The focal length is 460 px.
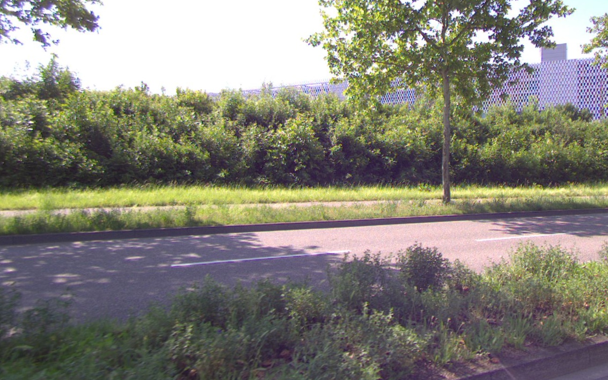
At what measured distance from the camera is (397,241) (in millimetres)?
8706

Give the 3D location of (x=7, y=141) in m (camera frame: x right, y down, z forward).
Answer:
(-11.99, -1.95, 20.07)

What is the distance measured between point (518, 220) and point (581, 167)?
2719 cm

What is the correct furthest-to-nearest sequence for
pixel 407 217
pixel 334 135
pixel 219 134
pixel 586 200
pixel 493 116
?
pixel 493 116 → pixel 334 135 → pixel 219 134 → pixel 586 200 → pixel 407 217

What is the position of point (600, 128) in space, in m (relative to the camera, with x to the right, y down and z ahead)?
(25.78, -5.10, 37.44)

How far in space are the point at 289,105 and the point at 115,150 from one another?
428 inches

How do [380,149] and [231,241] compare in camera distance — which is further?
[380,149]

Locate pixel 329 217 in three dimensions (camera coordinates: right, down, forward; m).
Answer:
(0.64, 0.65, 11.40)

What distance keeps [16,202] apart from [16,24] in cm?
532

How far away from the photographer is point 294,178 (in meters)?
24.4

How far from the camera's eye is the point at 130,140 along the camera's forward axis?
75.1ft

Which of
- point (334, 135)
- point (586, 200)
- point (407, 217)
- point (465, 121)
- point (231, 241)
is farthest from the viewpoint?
point (465, 121)

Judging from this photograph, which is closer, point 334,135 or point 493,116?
point 334,135

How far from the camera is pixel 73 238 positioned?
9.15 meters

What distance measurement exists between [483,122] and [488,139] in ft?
8.16

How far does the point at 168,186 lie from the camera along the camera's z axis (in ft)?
62.8

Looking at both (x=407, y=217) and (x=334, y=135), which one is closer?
(x=407, y=217)

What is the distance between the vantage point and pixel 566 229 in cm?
1023

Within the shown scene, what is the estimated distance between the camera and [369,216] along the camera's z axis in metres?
11.8

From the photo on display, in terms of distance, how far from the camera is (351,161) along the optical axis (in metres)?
26.7

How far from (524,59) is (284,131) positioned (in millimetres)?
13108

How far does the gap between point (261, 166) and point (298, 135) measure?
2.54 metres

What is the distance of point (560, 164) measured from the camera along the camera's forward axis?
31.7m
